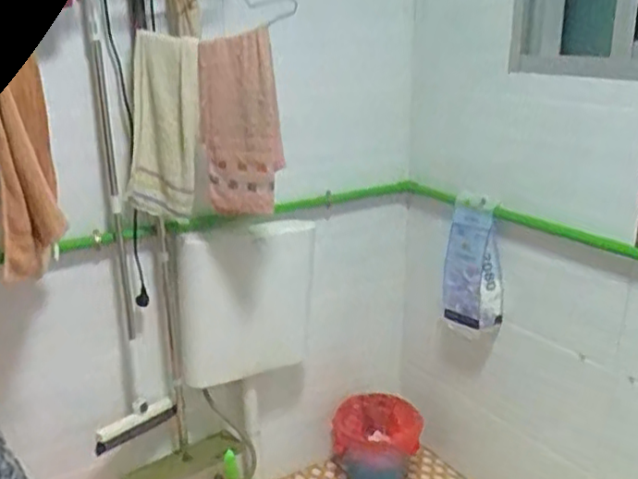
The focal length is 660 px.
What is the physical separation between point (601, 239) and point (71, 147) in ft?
3.931

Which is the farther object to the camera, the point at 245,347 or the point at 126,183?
the point at 245,347

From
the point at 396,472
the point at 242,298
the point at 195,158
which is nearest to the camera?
the point at 195,158

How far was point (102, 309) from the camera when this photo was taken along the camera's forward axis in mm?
1581

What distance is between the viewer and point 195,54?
4.581 feet

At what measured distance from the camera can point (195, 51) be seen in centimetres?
139.2

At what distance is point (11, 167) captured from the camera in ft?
3.696

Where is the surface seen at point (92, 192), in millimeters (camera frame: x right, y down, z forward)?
(-518, -107, 1505)

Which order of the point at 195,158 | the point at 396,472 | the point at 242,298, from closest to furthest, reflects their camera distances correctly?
the point at 195,158
the point at 242,298
the point at 396,472

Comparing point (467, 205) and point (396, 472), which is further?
point (396, 472)

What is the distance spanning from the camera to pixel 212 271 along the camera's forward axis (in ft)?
5.341

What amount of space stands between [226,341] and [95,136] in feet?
1.945

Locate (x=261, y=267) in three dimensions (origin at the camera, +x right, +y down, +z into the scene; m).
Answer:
(-0.150, 0.073, 1.716)

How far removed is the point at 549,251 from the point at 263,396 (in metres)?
0.854

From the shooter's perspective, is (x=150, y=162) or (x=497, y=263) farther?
(x=497, y=263)

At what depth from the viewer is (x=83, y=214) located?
1519 mm

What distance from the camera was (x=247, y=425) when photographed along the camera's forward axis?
6.023 feet

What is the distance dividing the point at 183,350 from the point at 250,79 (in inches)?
27.82

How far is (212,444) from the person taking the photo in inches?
70.90

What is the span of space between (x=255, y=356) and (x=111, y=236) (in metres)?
0.496

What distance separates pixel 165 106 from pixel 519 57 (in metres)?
0.869

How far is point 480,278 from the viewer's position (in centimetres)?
174.7

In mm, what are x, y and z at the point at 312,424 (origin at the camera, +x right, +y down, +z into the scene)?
(-21, 574, 2041)
